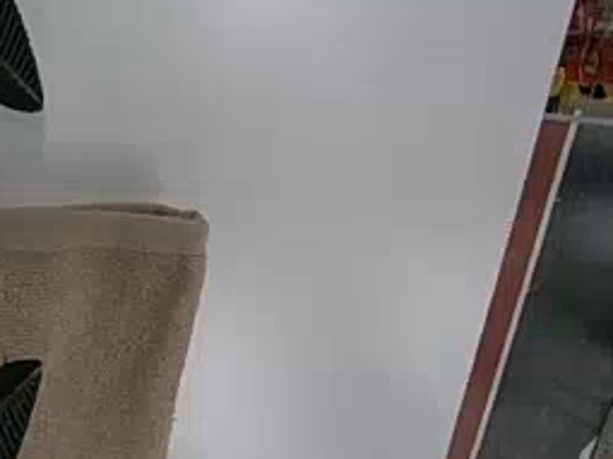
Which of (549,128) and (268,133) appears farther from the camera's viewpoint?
(549,128)

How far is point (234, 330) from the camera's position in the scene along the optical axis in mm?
306

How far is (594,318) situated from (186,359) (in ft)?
15.64

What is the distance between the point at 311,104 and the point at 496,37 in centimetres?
19.6

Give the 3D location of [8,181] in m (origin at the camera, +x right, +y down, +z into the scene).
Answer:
(-0.117, -0.019, 0.191)

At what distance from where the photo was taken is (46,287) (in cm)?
21.4

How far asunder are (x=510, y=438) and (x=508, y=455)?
0.583ft

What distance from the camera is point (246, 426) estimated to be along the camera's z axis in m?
0.34

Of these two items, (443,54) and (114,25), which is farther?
(443,54)

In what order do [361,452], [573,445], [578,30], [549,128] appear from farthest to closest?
[573,445] → [549,128] → [578,30] → [361,452]

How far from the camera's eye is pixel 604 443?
598.6 cm

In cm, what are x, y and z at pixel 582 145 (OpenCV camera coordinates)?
(153.2, -47.0, 310.4)

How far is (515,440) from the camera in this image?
12.566ft

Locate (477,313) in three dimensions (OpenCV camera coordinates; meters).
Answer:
(0.167, 0.084, 0.539)

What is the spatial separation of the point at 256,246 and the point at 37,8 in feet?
0.54

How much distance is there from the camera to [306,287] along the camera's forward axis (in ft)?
1.12

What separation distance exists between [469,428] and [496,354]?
18.63 inches

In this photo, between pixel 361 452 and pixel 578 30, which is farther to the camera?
pixel 578 30

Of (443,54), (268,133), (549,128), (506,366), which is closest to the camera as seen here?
(268,133)

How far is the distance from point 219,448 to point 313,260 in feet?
0.45

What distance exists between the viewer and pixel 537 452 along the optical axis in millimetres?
4315

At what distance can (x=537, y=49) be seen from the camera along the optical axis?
1.523 feet

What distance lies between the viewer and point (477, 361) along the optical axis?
2906mm
